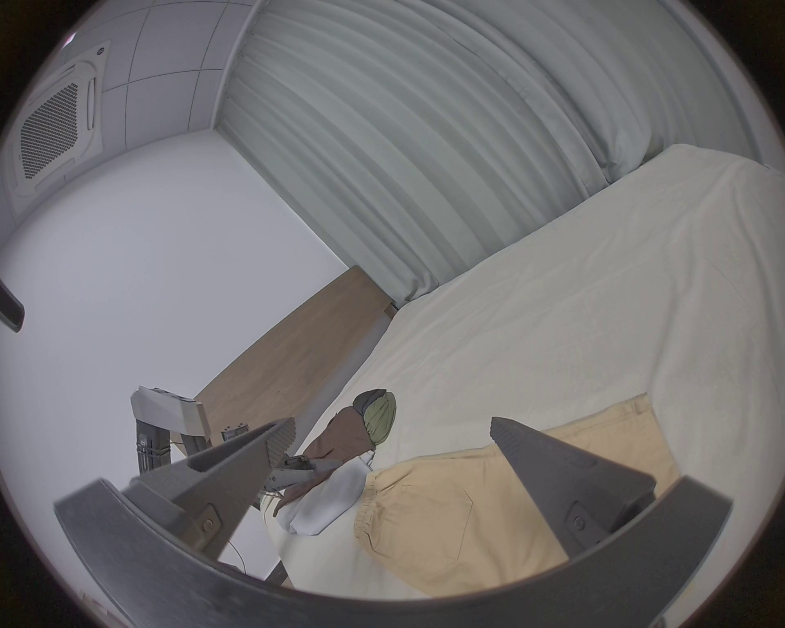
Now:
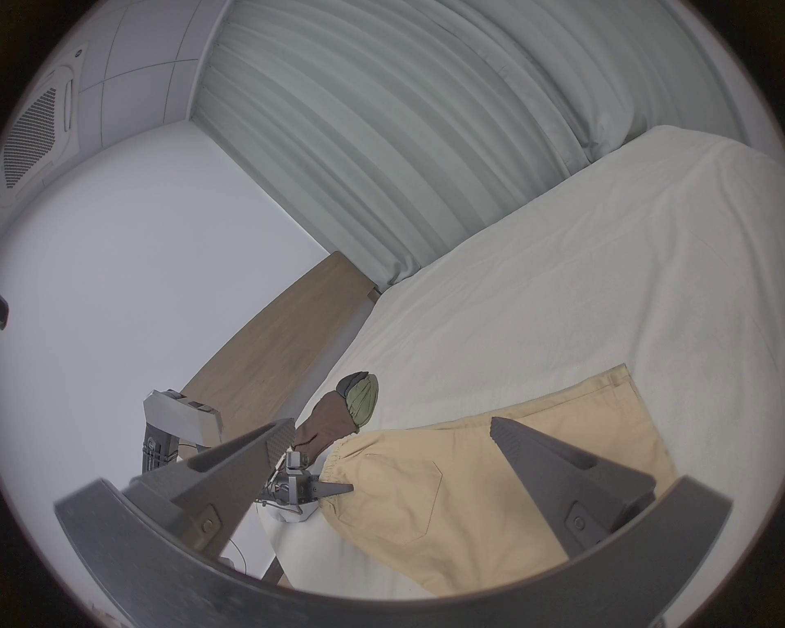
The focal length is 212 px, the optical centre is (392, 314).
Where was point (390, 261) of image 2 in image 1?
[408, 277]
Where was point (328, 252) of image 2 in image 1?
[347, 266]
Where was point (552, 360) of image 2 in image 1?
[573, 389]
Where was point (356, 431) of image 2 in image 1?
[373, 448]
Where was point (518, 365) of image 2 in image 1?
[540, 392]
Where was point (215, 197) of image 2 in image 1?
[237, 207]
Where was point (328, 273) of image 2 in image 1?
[347, 287]
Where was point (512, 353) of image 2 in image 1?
[533, 379]
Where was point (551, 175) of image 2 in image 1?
[571, 196]
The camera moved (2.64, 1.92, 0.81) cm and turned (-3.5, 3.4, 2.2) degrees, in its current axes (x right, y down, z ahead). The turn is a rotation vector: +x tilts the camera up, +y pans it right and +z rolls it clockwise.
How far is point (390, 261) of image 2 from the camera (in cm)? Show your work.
Match in image 1: (408, 277)
Lens distortion: small
Corrected for the turn = (408, 277) rotated by (3.5, -3.4, -2.2) degrees = (394, 263)
Shift in x = 394 − 390 = 4 px, too small to triangulate
Estimated depth ≈ 139.1 cm
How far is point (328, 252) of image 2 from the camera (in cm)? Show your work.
Match in image 1: (347, 266)
Lens distortion: small
Corrected for the turn = (347, 266) rotated by (3.5, -3.4, -2.2) degrees = (331, 253)
Shift in x = 331 − 328 = 3 px, too small to triangulate
Estimated depth ≈ 149.3 cm
